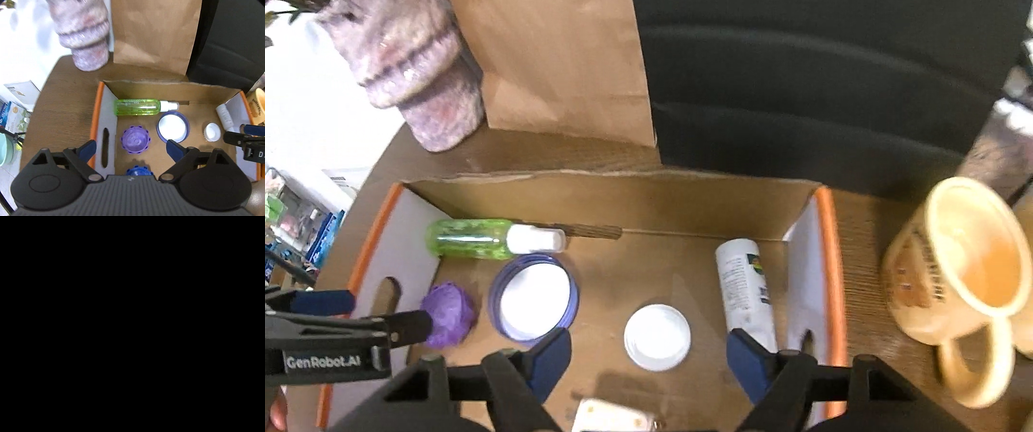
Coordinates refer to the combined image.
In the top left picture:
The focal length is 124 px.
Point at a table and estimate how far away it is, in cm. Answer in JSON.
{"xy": [65, 99], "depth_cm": 28.3}
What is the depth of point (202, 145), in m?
0.23
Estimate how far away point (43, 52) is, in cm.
37.6
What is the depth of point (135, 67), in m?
0.33
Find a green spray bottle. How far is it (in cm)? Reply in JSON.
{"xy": [137, 107], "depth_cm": 24.1}
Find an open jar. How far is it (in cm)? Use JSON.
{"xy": [172, 127], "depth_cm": 24.0}
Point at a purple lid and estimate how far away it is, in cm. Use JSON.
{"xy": [135, 141], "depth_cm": 21.7}
